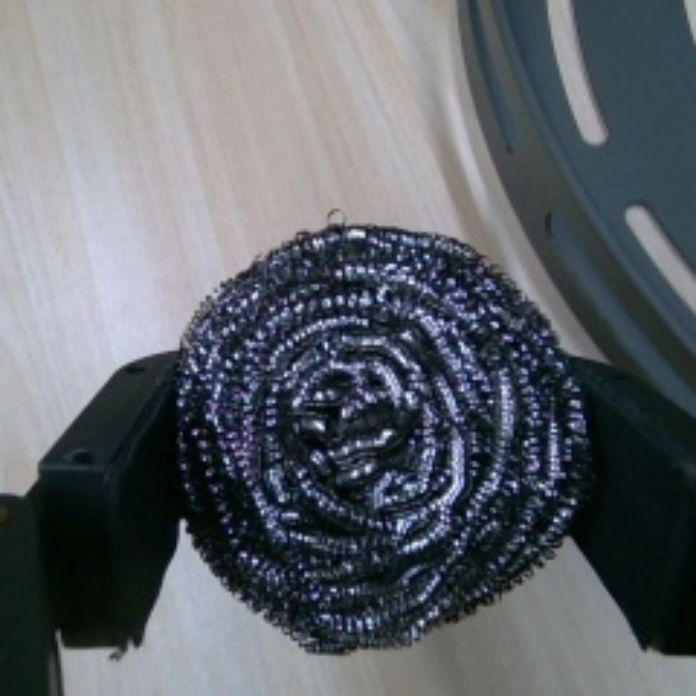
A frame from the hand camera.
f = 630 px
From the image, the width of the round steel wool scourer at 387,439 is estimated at 49mm.
